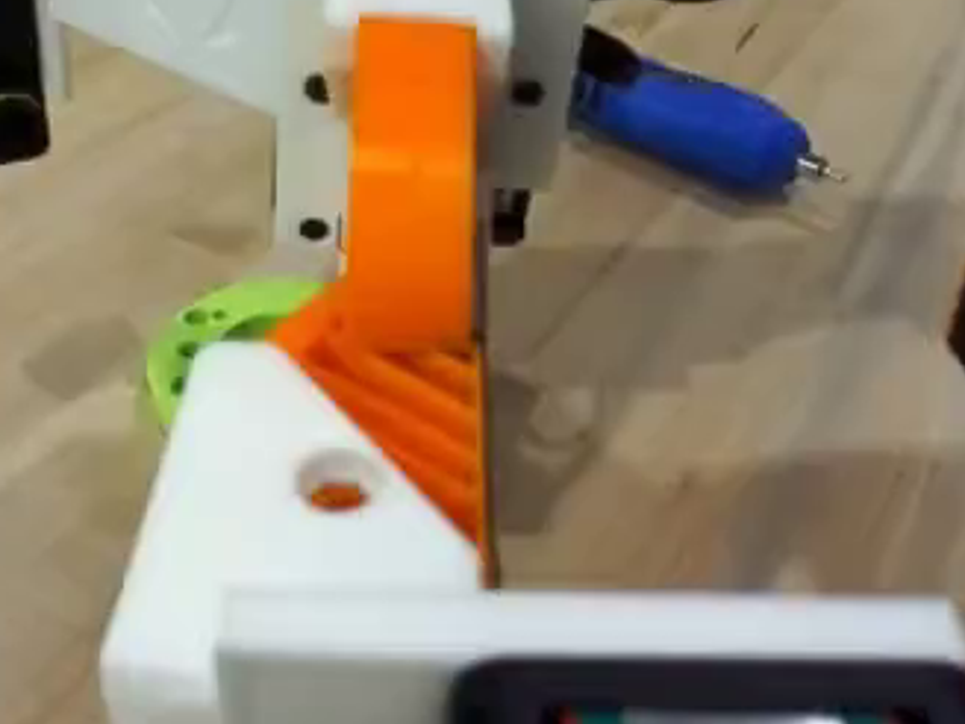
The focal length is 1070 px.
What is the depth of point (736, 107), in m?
0.513
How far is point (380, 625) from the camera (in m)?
0.121
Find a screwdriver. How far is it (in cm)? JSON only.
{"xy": [689, 122], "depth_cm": 51.9}
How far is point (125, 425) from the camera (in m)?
0.389
